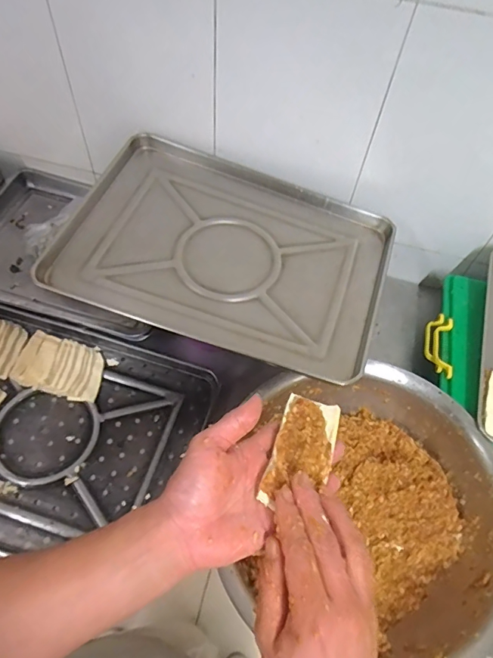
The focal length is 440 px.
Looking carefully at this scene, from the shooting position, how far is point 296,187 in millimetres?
921

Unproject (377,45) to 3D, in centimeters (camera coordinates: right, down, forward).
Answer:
(20.8, -44.8, 70.1)

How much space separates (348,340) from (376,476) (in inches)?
9.22

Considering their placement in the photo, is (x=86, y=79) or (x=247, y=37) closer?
(x=247, y=37)

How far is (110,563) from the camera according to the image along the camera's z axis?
0.355 m

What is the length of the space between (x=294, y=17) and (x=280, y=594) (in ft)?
2.621

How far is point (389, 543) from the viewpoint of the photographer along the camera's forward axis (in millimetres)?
726

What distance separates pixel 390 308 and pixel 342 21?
0.586 meters

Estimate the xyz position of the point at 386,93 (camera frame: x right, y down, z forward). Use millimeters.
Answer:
(237, -398, 749)

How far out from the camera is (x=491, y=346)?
819mm

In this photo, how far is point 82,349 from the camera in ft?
2.952

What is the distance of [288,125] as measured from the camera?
2.818ft

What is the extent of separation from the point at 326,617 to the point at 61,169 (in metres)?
1.115

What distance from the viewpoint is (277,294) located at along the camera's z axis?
2.635 ft

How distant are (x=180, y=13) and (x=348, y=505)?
3.321 feet

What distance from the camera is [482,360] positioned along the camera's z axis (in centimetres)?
80.5

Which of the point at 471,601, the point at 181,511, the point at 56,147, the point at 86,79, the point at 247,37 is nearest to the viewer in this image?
the point at 181,511

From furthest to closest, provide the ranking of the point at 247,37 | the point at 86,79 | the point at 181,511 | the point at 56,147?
the point at 56,147
the point at 86,79
the point at 247,37
the point at 181,511

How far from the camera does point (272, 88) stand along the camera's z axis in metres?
0.820

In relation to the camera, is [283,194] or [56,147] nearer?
[283,194]

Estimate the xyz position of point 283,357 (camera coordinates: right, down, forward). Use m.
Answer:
(0.061, 0.046, 0.716)

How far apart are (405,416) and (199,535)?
1.868 feet

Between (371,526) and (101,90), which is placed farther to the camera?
(101,90)
